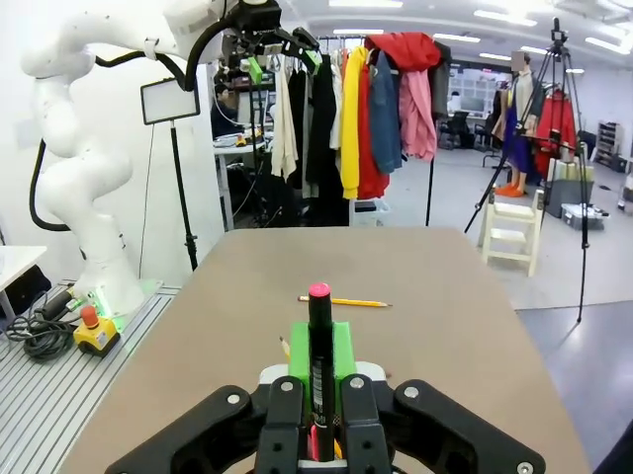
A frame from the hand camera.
Operator: Checking: how far is the spot at column 533, row 387 from my camera right now? Round it. Tell me briefly.
Robot: Estimated at 0.4 metres.
Operator: Checking: how far is the spot at column 471, row 38 from my camera right now? Round it. Tell me briefly.
Robot: Estimated at 5.1 metres.
Operator: Checking: how far is the spot at column 39, row 276 from my camera right now? Round it. Tell me briefly.
Robot: Estimated at 1.3 metres.
Operator: Checking: how far is the spot at column 602, row 98 from my camera right now? Round it. Tell me briefly.
Robot: Estimated at 4.6 metres.
Operator: Checking: how far is the spot at column 581, row 344 from my camera right now? Round it. Tell me briefly.
Robot: Estimated at 1.7 metres.
Operator: Checking: how far is the spot at column 524, row 261 from my camera right now? Round it. Tell me briefly.
Robot: Estimated at 2.6 metres.
